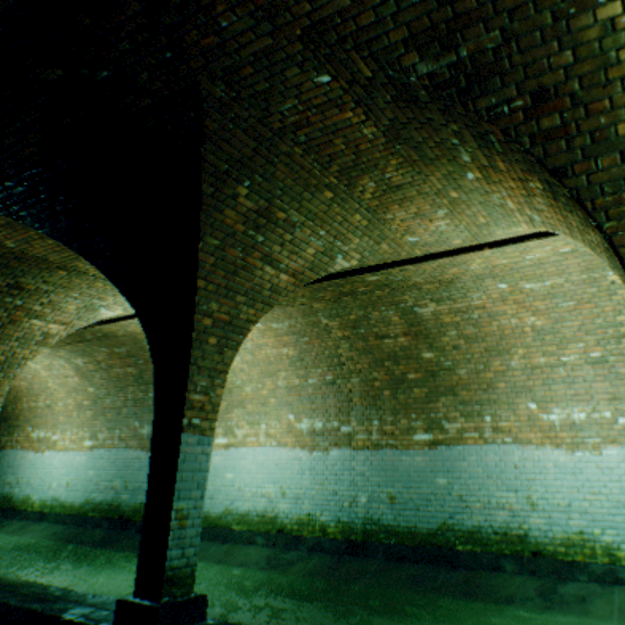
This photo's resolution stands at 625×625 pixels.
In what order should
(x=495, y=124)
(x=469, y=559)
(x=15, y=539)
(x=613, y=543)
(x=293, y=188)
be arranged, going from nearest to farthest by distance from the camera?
1. (x=495, y=124)
2. (x=293, y=188)
3. (x=613, y=543)
4. (x=469, y=559)
5. (x=15, y=539)

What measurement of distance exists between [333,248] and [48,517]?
42.4 feet

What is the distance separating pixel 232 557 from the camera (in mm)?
10447

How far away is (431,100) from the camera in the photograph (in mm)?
3730

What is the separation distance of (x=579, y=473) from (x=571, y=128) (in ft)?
20.3

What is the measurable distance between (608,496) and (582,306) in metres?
2.86

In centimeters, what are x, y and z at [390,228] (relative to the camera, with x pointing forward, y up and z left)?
(636, 109, -101)

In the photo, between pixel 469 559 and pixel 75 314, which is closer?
pixel 469 559

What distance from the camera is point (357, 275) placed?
25.4 ft

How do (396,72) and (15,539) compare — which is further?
(15,539)

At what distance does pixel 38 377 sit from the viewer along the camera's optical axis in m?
15.9

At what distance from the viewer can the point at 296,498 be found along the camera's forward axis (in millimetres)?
10568

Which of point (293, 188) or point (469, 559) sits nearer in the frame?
point (293, 188)

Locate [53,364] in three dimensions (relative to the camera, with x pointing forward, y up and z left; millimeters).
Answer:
(15058, -1401, 7101)

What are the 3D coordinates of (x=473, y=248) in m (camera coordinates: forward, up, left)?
(6.70, 0.88, -2.21)

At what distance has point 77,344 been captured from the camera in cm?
1355

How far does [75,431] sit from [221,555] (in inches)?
276

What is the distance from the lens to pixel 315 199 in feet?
18.4

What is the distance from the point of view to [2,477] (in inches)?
672

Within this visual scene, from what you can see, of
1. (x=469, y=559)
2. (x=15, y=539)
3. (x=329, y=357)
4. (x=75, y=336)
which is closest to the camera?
(x=469, y=559)

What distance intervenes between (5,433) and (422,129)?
17.8 m

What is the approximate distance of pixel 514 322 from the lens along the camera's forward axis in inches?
318

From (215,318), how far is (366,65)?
335 centimetres
